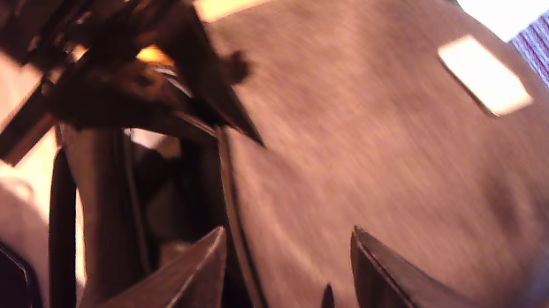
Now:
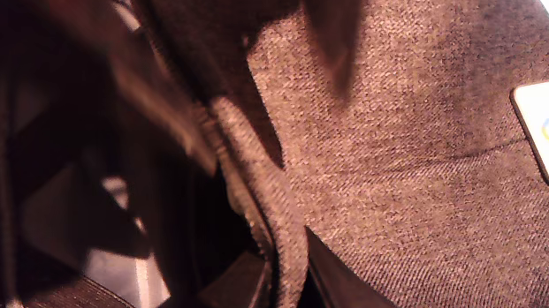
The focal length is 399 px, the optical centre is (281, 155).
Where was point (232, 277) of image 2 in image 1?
on the gripper
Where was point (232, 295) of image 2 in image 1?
on the gripper
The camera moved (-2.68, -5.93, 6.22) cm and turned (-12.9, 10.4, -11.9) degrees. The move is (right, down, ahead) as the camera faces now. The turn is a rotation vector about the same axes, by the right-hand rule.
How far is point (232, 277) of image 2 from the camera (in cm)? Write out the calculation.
In image 1: it moves with the camera, so can't triangulate
Depth by eye ≈ 9.5 cm
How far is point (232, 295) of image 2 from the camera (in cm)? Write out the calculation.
In image 1: it moves with the camera, so can't triangulate
Depth by eye ≈ 8.7 cm
